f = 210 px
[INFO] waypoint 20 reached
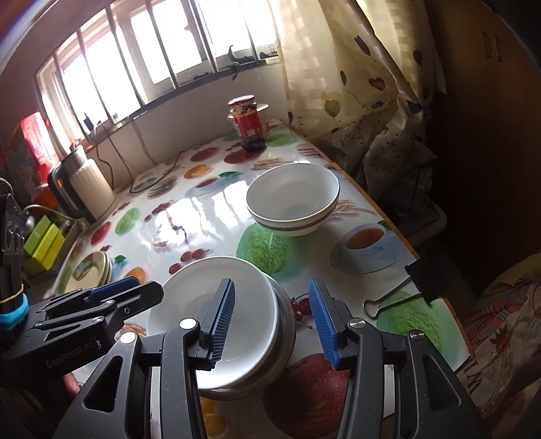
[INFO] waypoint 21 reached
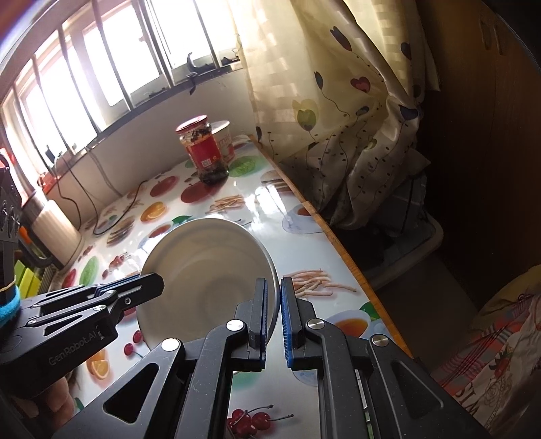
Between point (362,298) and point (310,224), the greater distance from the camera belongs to point (310,224).
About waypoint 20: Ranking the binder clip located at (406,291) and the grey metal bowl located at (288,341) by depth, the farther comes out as the binder clip.
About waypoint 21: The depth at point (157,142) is 520 millimetres.
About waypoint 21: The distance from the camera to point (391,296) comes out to 775 millimetres.
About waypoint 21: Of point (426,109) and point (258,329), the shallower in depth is point (258,329).
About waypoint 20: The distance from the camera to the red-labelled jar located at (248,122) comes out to 432 millimetres.
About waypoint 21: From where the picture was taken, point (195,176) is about 468 millimetres away.
